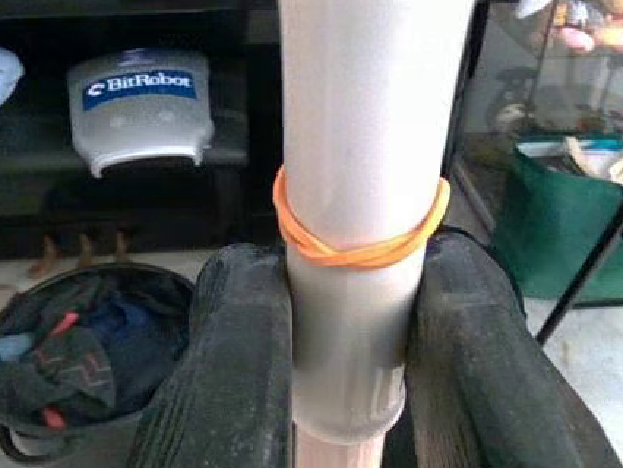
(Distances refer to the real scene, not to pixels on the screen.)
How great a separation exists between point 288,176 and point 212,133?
68.2cm

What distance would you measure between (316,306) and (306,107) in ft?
0.096

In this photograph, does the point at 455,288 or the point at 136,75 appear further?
the point at 136,75

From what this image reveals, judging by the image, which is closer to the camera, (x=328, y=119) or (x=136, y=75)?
(x=328, y=119)

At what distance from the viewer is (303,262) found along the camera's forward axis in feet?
0.261

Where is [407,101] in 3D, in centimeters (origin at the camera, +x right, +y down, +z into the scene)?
(1.0, -1.4, 6.5)

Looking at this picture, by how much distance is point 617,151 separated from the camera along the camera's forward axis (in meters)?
1.136

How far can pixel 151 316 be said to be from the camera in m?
0.759

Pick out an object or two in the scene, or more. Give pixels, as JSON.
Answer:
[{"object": "orange rubber band", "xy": [361, 256]}]

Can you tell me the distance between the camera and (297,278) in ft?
0.273

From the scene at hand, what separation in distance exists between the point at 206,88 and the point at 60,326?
358mm

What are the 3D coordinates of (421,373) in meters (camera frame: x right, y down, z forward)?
(0.015, 0.019, 0.081)

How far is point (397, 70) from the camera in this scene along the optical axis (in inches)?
2.48

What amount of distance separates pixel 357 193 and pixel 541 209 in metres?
1.061

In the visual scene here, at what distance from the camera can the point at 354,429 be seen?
10.4 cm

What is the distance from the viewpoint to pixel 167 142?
681mm

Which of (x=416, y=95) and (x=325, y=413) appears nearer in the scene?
(x=416, y=95)

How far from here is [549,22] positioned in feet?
3.499
